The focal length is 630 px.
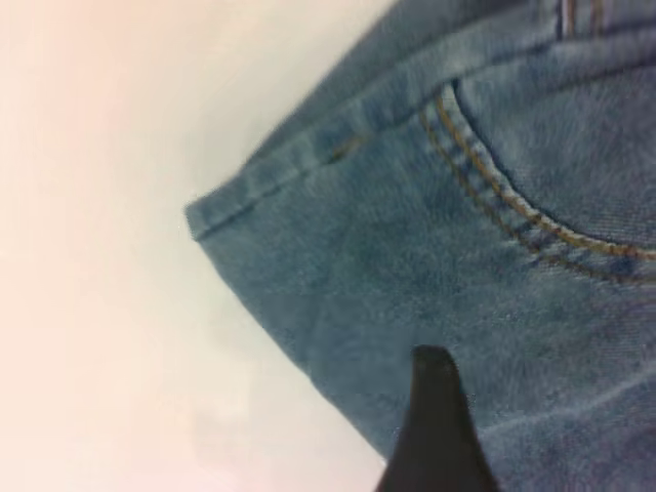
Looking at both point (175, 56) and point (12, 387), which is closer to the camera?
point (175, 56)

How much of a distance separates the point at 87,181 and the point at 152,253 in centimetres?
4.2

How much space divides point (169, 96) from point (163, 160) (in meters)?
0.027

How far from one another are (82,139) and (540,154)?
7.53 inches

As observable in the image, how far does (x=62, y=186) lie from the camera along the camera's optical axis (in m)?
0.287

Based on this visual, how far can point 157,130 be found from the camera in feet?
0.865

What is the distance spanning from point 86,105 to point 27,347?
0.443 ft

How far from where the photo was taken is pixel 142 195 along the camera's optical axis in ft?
0.910

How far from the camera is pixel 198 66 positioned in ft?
0.817

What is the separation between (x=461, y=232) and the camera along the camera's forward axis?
0.236m

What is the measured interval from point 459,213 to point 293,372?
111 millimetres

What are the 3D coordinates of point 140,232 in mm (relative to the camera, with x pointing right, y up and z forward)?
(-88, 10, 286)

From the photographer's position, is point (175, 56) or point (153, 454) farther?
point (153, 454)

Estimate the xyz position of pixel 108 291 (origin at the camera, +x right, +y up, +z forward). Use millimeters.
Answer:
(-108, -18, 300)

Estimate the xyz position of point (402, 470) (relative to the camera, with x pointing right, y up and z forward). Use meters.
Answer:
(0.009, -0.028, 0.082)

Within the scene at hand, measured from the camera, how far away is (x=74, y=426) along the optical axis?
13.11 inches

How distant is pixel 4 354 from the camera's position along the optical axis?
13.12 inches

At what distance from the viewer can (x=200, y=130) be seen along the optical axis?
0.258 metres

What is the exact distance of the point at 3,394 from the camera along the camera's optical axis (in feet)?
1.127

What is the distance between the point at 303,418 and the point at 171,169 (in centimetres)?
13.0
